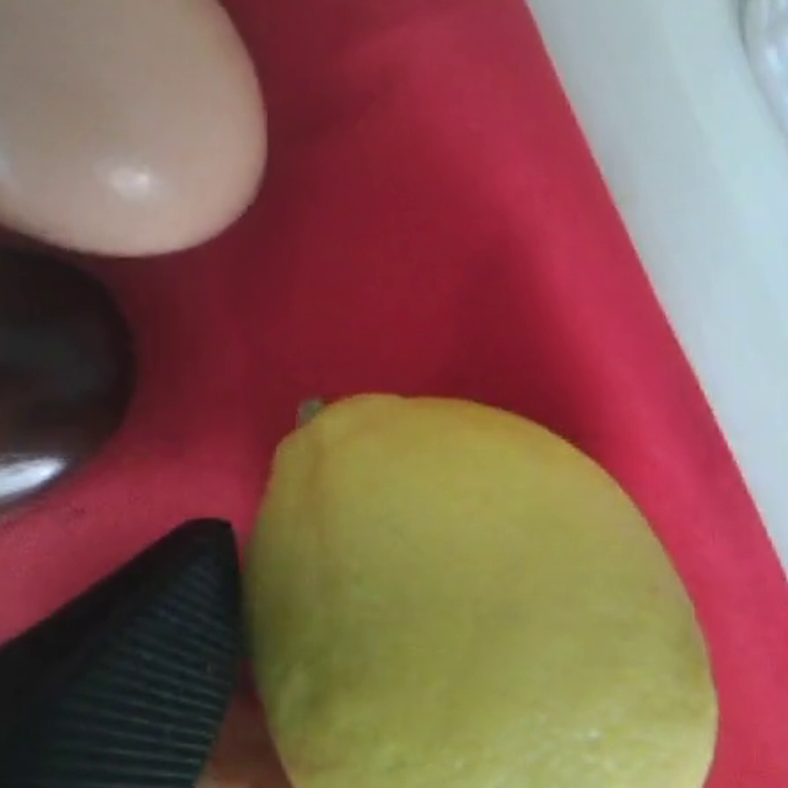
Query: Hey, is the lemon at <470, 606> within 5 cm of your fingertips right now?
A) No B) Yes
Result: B)
